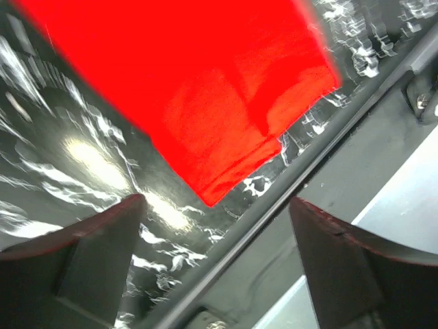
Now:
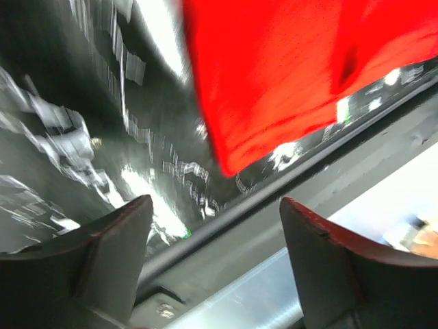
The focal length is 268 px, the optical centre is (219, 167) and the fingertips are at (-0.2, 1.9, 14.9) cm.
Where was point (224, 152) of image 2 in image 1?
[199, 193]
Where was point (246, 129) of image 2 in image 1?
[208, 175]
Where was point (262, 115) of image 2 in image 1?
[216, 165]
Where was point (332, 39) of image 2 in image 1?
[241, 108]
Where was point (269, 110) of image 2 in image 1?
[220, 160]
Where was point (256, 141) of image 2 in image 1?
[219, 181]
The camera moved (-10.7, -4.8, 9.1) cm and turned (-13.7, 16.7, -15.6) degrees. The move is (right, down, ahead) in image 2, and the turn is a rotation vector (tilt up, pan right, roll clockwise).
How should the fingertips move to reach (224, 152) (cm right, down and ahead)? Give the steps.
Match in image 1: (199, 193)
Lens distortion: small
Without the rotation = (199, 193) rotated by (13.7, -16.7, 15.6) degrees = (119, 110)
Shift in x = 119 - 224 = -105 px
Pixels from centre = 119 - 219 = -100 px
Depth = (focal length * move right - pixels from centre * move ahead) / shift = (268 * (-10.7) - (-100) * 9.1) / (-105) = (-2867.6 - (-910)) / (-105) = -1957.6 / (-105) = 18.6 cm
Right of the camera = (x - centre x) * depth / focal length = (224 - 219) * 18.6 / 268 = 0.3 cm
Down from the camera = (y - centre y) * depth / focal length = (152 - 167) * 18.6 / 268 = -1.0 cm
Offset = (right, down, depth) - fingertips = (0.3, -1.0, 18.6) - (-0.2, 1.9, 14.9) = (0.5, -2.9, 3.7) cm
Is that point where the fingertips would close? no
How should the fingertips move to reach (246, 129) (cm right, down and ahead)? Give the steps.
Match in image 1: (208, 175)
Lens distortion: small
Without the rotation = (208, 175) rotated by (13.7, -16.7, 15.6) degrees = (133, 94)
Shift in x = 133 - 246 = -113 px
Pixels from centre = 133 - 219 = -86 px
Depth = (focal length * move right - pixels from centre * move ahead) / shift = (268 * (-10.7) - (-86) * 9.1) / (-113) = (-2867.6 - (-782.6)) / (-113) = -2085 / (-113) = 18.5 cm
Right of the camera = (x - centre x) * depth / focal length = (246 - 219) * 18.5 / 268 = 1.9 cm
Down from the camera = (y - centre y) * depth / focal length = (129 - 167) * 18.5 / 268 = -2.6 cm
Offset = (right, down, depth) - fingertips = (1.9, -2.6, 18.5) - (-0.2, 1.9, 14.9) = (2.1, -4.5, 3.6) cm
Is that point where the fingertips would close? no
